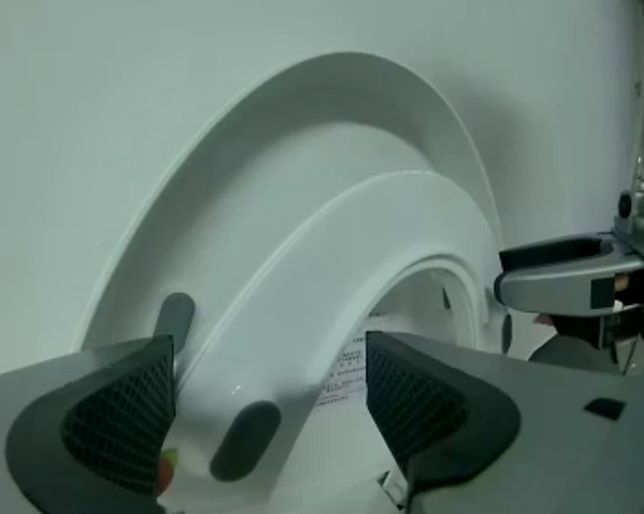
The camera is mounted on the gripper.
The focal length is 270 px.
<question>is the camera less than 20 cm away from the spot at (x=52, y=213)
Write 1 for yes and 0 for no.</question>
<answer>1</answer>
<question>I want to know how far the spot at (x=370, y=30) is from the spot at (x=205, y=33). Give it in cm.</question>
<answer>16.7 cm.</answer>
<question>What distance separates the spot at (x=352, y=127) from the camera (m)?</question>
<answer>0.199 m.</answer>
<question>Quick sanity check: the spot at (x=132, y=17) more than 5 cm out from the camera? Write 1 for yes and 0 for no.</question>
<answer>1</answer>
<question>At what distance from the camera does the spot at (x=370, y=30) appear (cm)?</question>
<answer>21.3 cm.</answer>
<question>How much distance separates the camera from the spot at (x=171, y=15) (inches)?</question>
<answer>4.7 in.</answer>
